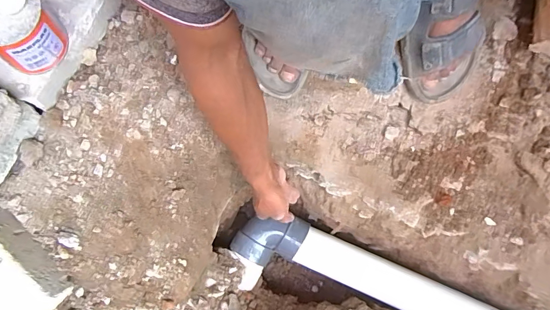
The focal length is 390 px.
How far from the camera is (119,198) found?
603mm

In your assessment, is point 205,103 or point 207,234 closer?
point 205,103

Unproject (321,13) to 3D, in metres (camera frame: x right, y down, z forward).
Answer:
(0.025, -0.077, 0.220)

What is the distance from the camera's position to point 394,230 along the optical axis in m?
0.72

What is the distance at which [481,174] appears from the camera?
26.22 inches

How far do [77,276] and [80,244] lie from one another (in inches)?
2.38

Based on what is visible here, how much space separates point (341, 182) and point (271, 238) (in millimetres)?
172

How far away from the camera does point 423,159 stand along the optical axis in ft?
2.19

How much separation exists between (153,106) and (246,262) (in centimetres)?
33.8

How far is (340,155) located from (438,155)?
0.15 meters

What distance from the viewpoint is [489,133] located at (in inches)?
25.50

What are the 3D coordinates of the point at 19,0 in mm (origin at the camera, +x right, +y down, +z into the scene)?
(-335, -201, 496)

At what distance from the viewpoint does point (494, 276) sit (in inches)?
28.11

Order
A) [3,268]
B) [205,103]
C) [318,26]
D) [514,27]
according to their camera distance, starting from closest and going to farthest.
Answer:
[318,26], [205,103], [3,268], [514,27]

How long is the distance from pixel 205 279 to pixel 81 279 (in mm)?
212

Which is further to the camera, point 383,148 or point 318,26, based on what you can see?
point 383,148

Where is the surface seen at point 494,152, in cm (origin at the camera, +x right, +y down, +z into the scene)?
(34.4, -0.2, 65.4)

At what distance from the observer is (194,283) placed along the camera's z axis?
0.68 metres

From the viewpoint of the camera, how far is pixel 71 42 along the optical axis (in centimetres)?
59.1

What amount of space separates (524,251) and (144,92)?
0.66 m

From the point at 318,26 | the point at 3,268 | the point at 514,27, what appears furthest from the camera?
the point at 514,27

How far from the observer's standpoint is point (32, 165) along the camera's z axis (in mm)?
604

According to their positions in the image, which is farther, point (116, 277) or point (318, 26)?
point (116, 277)
